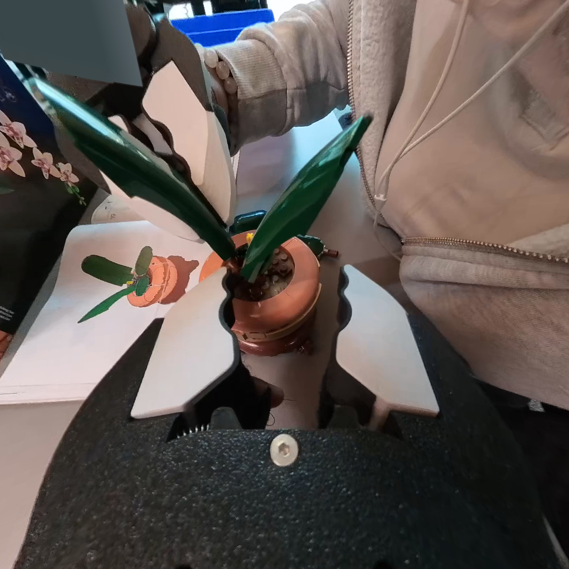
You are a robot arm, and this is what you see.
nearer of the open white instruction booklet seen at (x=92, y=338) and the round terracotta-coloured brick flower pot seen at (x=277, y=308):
the round terracotta-coloured brick flower pot
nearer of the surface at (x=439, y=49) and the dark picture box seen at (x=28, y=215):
the surface at (x=439, y=49)
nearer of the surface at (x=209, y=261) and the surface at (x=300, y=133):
the surface at (x=209, y=261)
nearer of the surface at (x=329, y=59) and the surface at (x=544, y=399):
the surface at (x=544, y=399)
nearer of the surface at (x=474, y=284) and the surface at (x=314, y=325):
the surface at (x=474, y=284)
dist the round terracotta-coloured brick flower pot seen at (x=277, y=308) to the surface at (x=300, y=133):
0.364 meters
